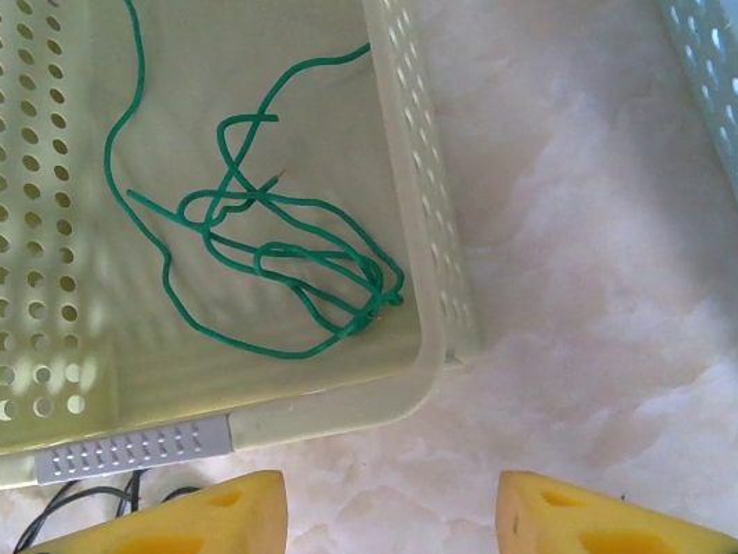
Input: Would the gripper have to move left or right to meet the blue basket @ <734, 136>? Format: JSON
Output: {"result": "right"}
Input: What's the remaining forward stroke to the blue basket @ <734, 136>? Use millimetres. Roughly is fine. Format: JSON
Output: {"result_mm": 87}
